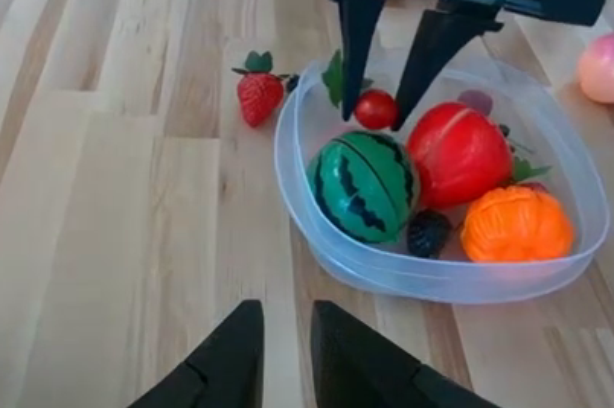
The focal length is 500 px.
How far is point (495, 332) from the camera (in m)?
0.264
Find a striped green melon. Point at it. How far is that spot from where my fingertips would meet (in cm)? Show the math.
Where the fingertips would meet: pixel (296, 326), depth ~ 11.0 cm
Striped green melon: pixel (363, 180), depth ~ 23.9 cm
Forward = object depth - fingertip depth = 23.9 - 11.0 = 12.9 cm
Right of the fingertips ~ 4.4 cm
Down from the fingertips ~ -4.8 cm
Total distance = sqrt(forward**2 + right**2 + down**2) = sqrt(12.9**2 + 4.4**2 + (-4.8)**2) = 14.5 cm
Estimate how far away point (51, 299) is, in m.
0.261
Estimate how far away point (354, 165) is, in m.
0.242
